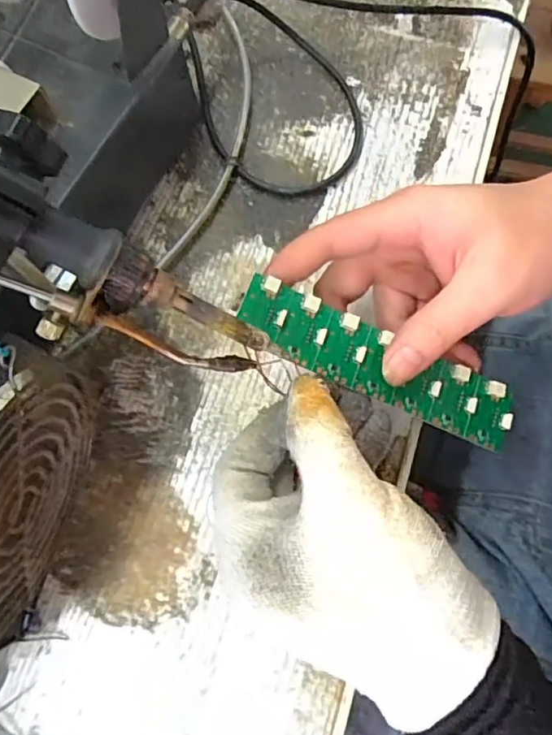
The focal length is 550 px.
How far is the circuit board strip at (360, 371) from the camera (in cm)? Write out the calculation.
Endpoints: (240, 300), (511, 427)
True span ~ 13.4 cm
Span in pixels = sqrt((511 - 240)**2 + (427 - 300)**2) = 299 px
Distance = focal length * true span / span in pixels = 550 * 13.4 / 299 = 24.6 cm
